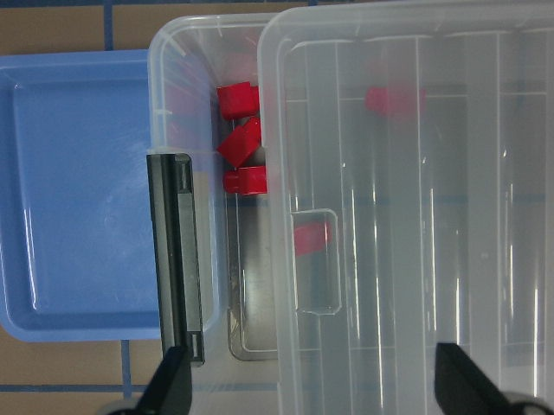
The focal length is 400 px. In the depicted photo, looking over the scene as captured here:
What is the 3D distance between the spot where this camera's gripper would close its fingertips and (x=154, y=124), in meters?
0.222

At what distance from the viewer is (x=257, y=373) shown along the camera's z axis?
505 mm

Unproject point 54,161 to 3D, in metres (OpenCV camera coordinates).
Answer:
(-0.269, -0.057, 0.479)

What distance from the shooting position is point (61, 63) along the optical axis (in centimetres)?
44.2

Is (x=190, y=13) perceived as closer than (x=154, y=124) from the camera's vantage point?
No

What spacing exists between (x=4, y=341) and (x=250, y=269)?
0.326 metres

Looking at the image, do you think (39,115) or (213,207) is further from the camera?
(39,115)

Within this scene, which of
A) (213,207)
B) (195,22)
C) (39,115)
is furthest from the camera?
(39,115)

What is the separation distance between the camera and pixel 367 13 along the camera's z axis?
0.958ft

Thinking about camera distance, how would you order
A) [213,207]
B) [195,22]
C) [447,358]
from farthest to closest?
[213,207] > [195,22] > [447,358]

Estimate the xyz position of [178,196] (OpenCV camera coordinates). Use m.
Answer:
(-0.078, -0.010, 0.312)

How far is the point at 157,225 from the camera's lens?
0.310 metres

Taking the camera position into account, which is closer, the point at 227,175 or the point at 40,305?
the point at 227,175

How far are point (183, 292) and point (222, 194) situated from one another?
16.7 centimetres

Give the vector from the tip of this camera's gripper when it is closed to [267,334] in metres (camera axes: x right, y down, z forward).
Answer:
(-0.027, 0.098, 0.339)

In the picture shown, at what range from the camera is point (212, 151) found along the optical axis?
435 mm

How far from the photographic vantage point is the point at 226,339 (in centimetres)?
50.0

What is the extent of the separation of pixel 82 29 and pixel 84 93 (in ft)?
0.241

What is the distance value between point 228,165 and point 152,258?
14.9 centimetres

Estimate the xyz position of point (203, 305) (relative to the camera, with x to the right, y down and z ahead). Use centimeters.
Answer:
(-6.3, 8.1, 33.7)

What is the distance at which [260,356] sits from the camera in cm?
50.2

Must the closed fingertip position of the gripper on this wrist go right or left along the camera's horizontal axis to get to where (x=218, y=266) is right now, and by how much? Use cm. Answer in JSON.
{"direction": "left", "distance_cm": 8.1}

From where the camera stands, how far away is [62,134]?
0.476 metres

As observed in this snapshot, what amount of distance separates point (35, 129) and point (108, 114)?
0.090 metres

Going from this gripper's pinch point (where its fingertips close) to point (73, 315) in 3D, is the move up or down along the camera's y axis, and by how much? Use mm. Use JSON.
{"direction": "down", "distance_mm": 74}

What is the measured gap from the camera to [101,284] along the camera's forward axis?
494mm

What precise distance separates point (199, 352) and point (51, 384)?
0.309 metres
